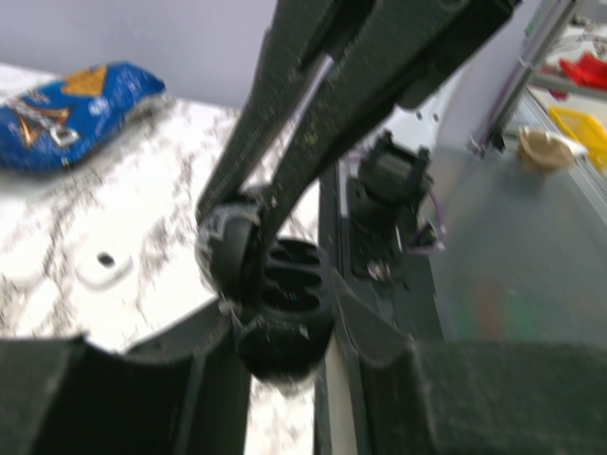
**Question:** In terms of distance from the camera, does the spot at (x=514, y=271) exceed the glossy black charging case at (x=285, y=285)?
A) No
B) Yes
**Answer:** B) Yes

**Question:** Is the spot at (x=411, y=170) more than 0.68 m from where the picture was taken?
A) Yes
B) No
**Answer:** B) No

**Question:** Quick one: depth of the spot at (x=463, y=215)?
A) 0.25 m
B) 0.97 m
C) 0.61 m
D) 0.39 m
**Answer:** C) 0.61 m

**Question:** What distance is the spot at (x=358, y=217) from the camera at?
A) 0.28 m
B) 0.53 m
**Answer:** B) 0.53 m

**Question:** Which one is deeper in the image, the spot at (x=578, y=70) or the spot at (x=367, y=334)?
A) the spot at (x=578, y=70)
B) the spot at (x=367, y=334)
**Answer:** A) the spot at (x=578, y=70)

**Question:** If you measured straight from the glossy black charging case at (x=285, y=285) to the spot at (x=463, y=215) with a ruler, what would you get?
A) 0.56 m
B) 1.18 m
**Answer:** A) 0.56 m

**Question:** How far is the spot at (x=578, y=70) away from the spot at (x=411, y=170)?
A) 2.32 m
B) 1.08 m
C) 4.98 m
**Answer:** B) 1.08 m

